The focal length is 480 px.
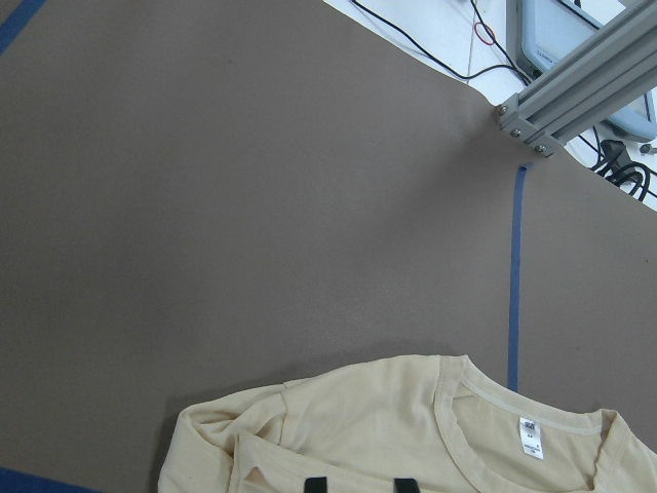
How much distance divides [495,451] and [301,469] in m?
0.145

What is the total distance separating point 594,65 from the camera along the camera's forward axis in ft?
1.256

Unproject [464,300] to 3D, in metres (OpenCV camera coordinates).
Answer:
(0.104, 0.039, 0.366)

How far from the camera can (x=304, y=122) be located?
0.358m

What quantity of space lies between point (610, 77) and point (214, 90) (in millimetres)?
315

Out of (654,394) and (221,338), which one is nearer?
(221,338)

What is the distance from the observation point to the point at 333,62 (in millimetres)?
395

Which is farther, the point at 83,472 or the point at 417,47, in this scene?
the point at 417,47

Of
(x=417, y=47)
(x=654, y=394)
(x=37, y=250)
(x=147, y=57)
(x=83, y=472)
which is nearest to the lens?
(x=83, y=472)

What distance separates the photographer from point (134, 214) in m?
0.275

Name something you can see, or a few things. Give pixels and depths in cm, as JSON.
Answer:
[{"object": "metal post", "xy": [575, 87], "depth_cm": 40.8}]

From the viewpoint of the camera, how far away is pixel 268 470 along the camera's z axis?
0.255 meters

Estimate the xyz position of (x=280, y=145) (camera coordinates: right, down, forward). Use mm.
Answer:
(-34, -74, 340)

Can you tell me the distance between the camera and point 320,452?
27.3cm

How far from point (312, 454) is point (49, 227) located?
189 millimetres

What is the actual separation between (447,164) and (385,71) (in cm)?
9.9

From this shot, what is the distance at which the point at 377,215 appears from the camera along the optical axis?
0.358 meters

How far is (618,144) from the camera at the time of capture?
2.492 ft
